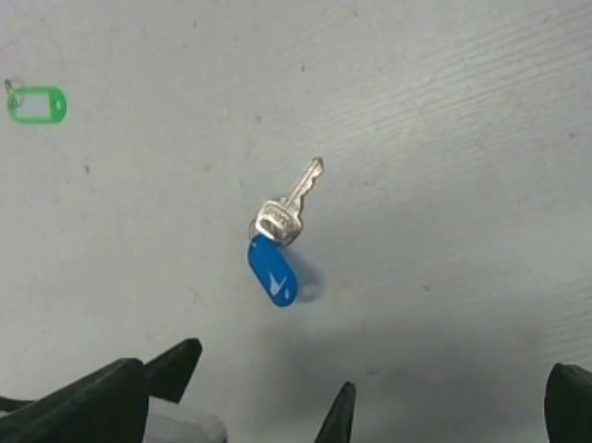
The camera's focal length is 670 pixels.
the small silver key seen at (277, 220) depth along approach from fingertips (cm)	18.6
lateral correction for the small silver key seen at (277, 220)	left
